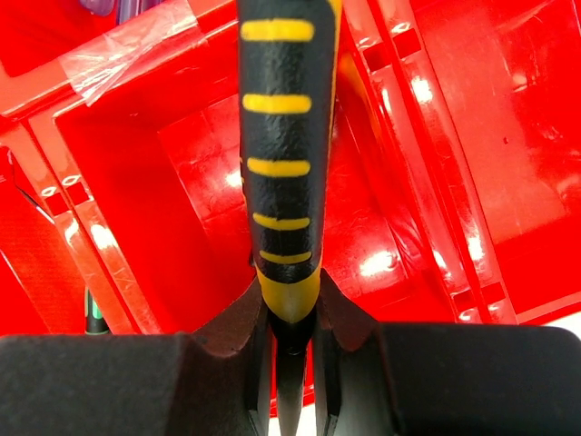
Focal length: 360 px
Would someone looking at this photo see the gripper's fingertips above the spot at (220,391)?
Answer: Yes.
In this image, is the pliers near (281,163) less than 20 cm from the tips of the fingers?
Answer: Yes.
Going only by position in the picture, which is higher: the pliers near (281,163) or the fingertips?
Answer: The pliers near (281,163).
